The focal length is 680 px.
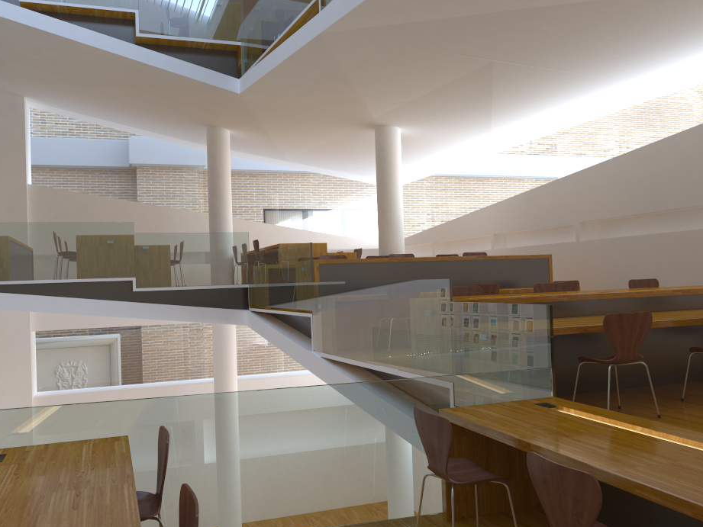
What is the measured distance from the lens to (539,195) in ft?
33.4

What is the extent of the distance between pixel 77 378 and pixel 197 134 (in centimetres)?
541

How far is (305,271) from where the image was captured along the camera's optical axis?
775 cm

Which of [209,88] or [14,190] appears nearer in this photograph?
[209,88]

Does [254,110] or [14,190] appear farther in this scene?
[14,190]

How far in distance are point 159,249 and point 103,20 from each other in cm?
336

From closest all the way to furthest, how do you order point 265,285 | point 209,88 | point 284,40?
point 284,40 → point 265,285 → point 209,88

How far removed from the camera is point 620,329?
429 centimetres

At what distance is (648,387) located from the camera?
5532mm

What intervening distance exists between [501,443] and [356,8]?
4.27 metres

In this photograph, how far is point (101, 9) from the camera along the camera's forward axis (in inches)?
370

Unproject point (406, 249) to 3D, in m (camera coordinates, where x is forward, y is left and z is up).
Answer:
(15.23, -1.24, 0.33)

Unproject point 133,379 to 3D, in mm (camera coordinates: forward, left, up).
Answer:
(13800, 4458, -2369)

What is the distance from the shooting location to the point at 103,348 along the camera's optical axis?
13.6 m

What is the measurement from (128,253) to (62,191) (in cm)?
482

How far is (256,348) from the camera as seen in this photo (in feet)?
48.2

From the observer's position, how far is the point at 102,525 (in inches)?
81.7

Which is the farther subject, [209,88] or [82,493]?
[209,88]

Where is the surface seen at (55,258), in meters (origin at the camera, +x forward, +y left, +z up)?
(9.05, 3.96, 0.06)

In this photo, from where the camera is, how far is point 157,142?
14122 millimetres

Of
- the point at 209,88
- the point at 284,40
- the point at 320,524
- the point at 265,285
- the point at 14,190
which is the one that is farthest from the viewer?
the point at 14,190

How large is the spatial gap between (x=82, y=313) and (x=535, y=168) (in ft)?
22.8

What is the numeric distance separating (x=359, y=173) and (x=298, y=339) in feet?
25.4
